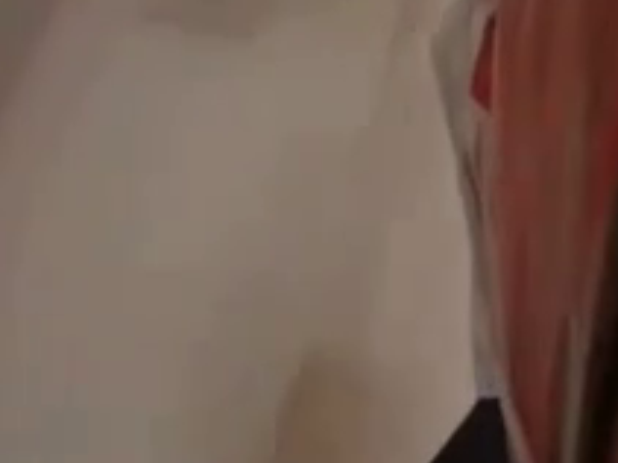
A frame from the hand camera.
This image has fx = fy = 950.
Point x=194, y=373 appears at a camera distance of 275 millimetres.
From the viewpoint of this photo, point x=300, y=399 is 272 millimetres away.
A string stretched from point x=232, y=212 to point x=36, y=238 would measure 57 millimetres.
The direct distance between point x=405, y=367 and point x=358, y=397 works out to 17 millimetres.
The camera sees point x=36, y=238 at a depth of 295 millimetres.
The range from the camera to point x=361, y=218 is 305 millimetres.
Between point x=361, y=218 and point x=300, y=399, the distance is 65 millimetres.
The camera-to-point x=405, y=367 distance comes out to 279 millimetres.
